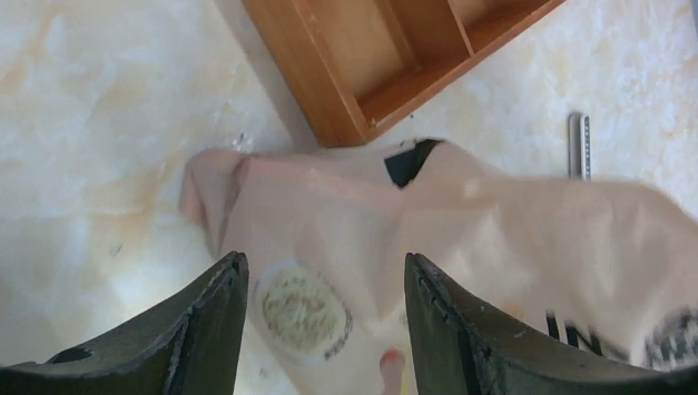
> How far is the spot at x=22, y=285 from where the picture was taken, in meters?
0.212
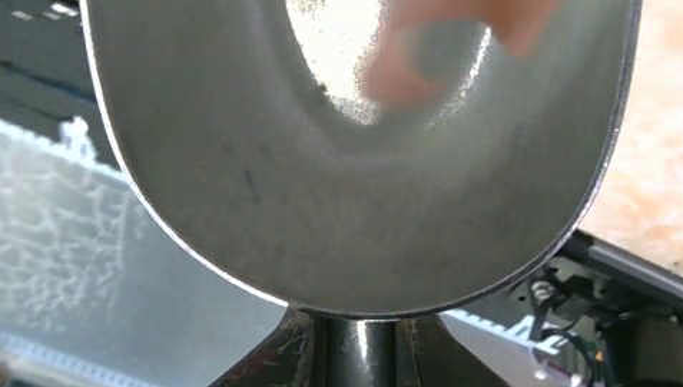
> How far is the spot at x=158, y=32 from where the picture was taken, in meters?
0.113
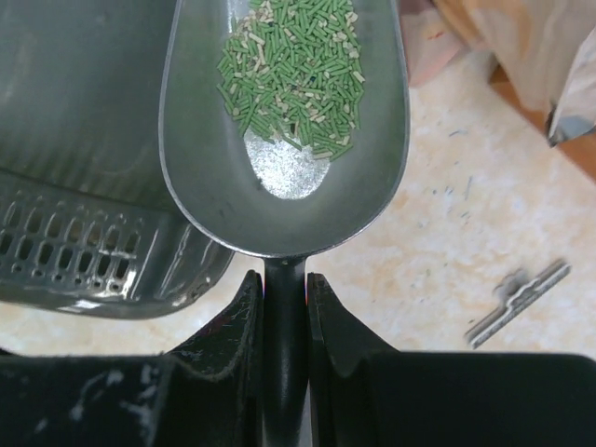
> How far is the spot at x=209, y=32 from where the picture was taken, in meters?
0.141
